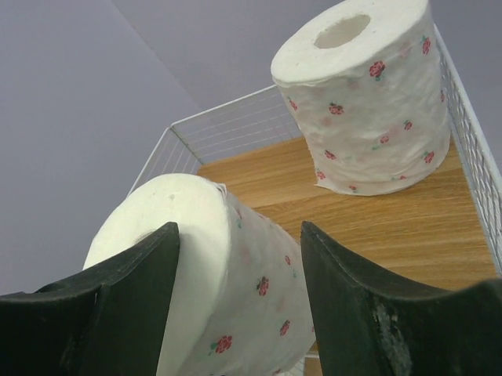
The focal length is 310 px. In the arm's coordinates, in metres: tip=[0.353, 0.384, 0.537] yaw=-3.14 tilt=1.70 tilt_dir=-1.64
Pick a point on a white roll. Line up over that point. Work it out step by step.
White roll: at (356, 74)
Going straight down, the gripper lands at: (322, 319)
Gap right in the picture ≈ 0.081 m
Gap up in the picture ≈ 0.076 m
Picture right, in the arm's axes = (cos(yaw), sin(yaw)) = (cos(-3.14), sin(-3.14)) = (-1.000, -0.002)
Picture up, in the arm's axes = (-sin(yaw), cos(yaw)) = (0.002, -1.000)
Move = gap right · picture right + gap up · picture up = 0.081 · (-1.000, -0.002) + 0.076 · (0.002, -1.000) = (-0.081, -0.076) m
Goal = tip + move = (0.353, 0.384) + (-0.081, -0.076) = (0.272, 0.308) m
Length of the move = √((-0.081)² + (-0.076)²) = 0.111 m
Lined up before the move (within 0.02 m)? 0.111 ≥ 0.02, so no
